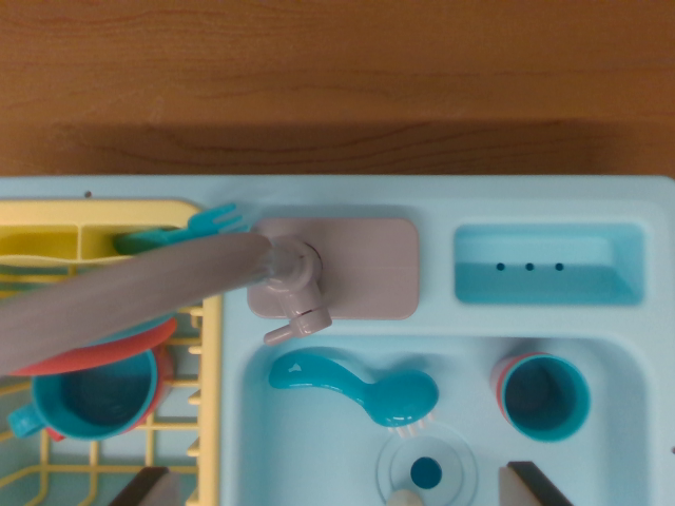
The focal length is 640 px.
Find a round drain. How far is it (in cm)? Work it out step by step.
Position in the image: (425, 472)
Edge pixels: (415, 461), (437, 484)
Apparent size = sqrt((437 - 415)^2 + (484 - 461)^2) = 32 px
Real size ≈ 1.8 cm
Distance from the camera = focal length * real size / apparent size = 640 * 1.8 / 32 = 36.0 cm
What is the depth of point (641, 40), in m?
0.43
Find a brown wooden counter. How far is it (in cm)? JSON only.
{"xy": [338, 74], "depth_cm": 43.6}
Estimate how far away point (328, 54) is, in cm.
43.7
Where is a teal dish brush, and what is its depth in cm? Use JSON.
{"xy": [354, 385], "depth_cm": 36.8}
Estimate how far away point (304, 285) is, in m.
0.27
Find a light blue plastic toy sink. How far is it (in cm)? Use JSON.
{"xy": [347, 211], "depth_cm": 32.9}
